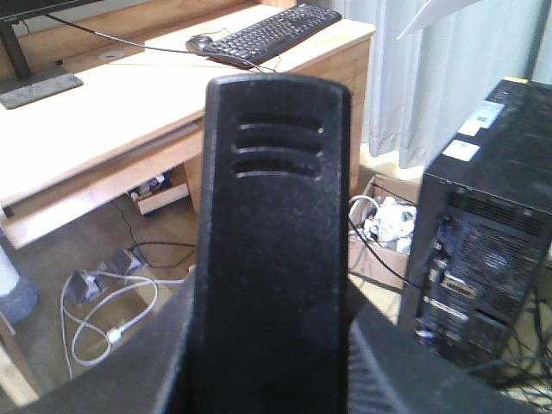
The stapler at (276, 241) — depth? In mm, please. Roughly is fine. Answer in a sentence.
The distance from the camera to the stapler at (276, 241) is 96 mm.
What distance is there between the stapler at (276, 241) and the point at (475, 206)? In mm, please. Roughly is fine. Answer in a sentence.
A straight line from the stapler at (276, 241) to the point at (475, 206) would be 839 mm long.
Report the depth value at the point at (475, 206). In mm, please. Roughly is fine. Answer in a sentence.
In this image, the depth of the point at (475, 206) is roughly 830 mm.
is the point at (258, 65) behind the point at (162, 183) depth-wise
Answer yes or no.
No
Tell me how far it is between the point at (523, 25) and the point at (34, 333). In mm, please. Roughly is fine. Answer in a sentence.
A string stretched from the point at (523, 25) to the point at (34, 333) would measure 1727 mm.
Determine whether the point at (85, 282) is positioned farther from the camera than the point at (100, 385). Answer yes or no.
Yes
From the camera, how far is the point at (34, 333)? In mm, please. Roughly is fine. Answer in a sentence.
The point at (34, 333) sits 1326 mm from the camera.
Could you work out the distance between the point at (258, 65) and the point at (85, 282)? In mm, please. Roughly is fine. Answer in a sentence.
Taking depth into account, the point at (258, 65) and the point at (85, 282) are 965 mm apart.
